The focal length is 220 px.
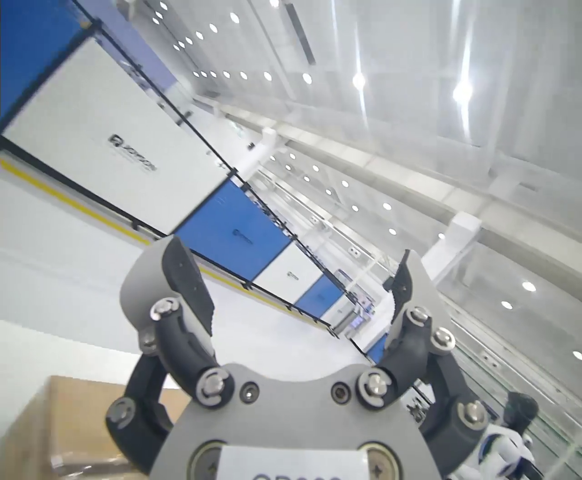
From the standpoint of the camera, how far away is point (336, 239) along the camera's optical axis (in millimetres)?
9030

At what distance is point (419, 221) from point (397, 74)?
5.172 metres

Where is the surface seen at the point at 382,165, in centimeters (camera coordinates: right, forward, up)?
(346.9, 868.9, 300.5)

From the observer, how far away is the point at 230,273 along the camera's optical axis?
3081 mm

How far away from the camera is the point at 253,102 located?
10433 mm

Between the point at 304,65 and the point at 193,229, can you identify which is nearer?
the point at 193,229

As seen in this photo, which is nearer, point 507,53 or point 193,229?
point 193,229

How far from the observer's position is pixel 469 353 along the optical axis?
781.6 cm

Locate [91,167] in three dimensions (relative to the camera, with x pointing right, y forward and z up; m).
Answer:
(-1.663, 1.662, 0.593)

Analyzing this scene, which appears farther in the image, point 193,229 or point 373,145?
point 373,145

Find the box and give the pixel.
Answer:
(55, 409)

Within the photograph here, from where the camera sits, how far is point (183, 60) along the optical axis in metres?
10.124

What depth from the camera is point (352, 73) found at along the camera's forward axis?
7054mm

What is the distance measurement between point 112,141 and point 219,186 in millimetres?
962

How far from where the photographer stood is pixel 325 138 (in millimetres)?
9759

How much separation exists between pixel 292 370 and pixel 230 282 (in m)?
1.407

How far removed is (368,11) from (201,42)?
8.034 m

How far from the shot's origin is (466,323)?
26.279 feet
